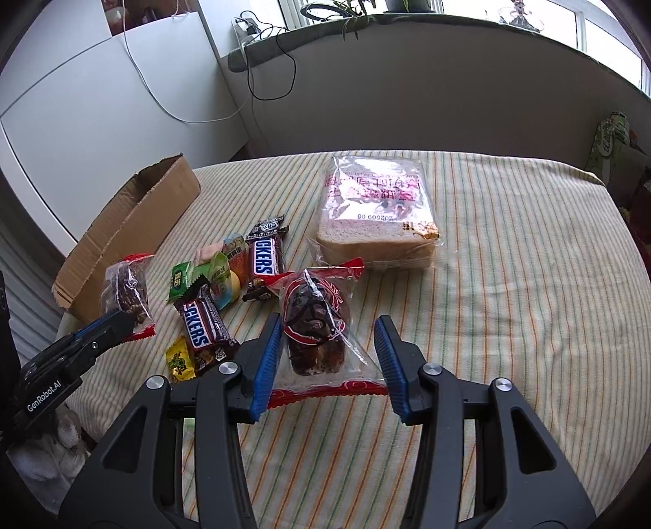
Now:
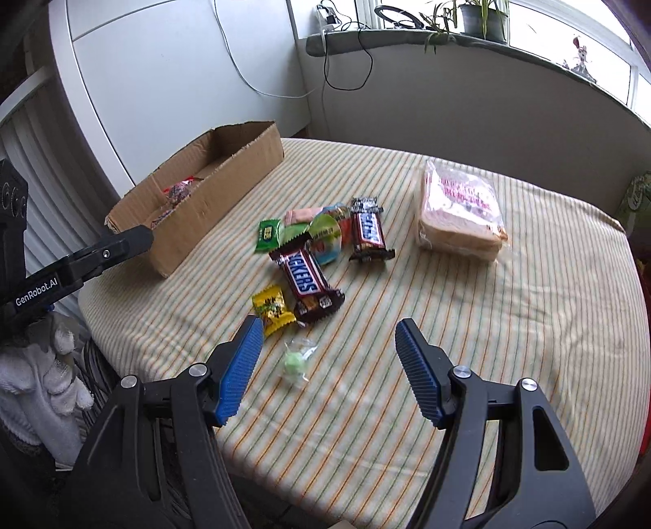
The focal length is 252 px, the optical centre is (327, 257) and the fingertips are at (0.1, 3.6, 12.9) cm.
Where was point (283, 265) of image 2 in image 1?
[183, 317]
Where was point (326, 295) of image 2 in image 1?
[219, 346]
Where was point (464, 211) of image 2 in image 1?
[377, 212]
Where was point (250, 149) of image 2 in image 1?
[156, 192]
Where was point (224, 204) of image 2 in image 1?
[142, 254]
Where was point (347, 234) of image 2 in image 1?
[245, 269]
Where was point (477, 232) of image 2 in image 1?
[393, 236]
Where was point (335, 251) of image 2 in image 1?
[229, 293]
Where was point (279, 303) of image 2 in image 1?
[183, 358]
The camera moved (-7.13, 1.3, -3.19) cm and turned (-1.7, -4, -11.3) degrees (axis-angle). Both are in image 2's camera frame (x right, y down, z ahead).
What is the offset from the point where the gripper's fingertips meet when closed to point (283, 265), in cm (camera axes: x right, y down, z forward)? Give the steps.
Match in image 1: (183, 317)
Lens distortion: too large to triangulate
Estimated depth ≈ 21.6 cm
Right of the camera = (x − centre x) × depth ÷ focal length = (283 − 327) × 21.6 ÷ 252 = -3.8 cm
Down from the camera = (y − centre y) × depth ÷ focal length = (265 − 257) × 21.6 ÷ 252 = 0.7 cm
Offset = (right, down, depth) − fingertips = (-3.8, 0.7, 21.6) − (0.1, 3.6, 12.9) = (-3.9, -2.9, 8.7) cm
Would the fingertips close on that exact spot? no
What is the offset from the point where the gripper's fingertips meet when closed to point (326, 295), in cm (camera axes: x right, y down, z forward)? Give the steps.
Match in image 1: (219, 346)
Lens distortion: too large to triangulate
Estimated depth ≈ 19.0 cm
Right of the camera = (x − centre x) × depth ÷ focal length = (326 − 327) × 19.0 ÷ 252 = -0.1 cm
Down from the camera = (y − centre y) × depth ÷ focal length = (295 − 257) × 19.0 ÷ 252 = 2.9 cm
Offset = (right, down, depth) − fingertips = (-0.1, 2.9, 19.0) − (0.1, 3.6, 12.9) = (-0.2, -0.7, 6.1) cm
Would the fingertips close on that exact spot? no
